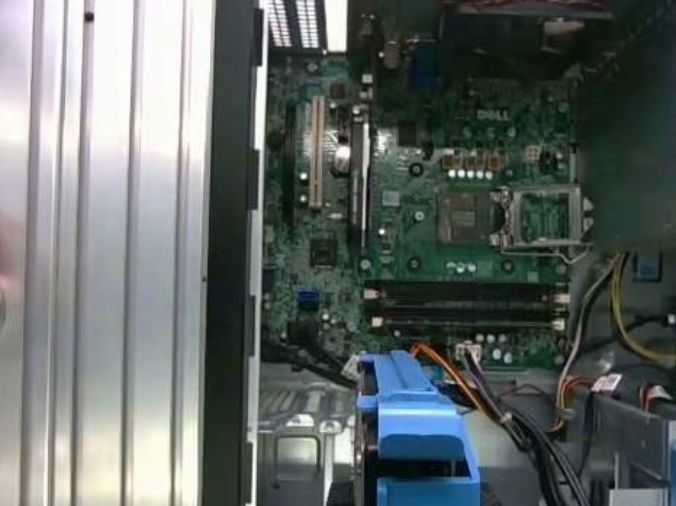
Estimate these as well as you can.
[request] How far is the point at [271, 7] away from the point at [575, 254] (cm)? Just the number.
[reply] 28.4
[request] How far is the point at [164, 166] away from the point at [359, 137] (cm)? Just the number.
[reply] 16.2
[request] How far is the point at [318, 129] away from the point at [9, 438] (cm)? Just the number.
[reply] 34.9
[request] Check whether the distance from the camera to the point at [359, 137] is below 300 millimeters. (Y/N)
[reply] N
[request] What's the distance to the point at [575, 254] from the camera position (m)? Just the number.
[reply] 0.438
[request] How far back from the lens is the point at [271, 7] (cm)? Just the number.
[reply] 39.5
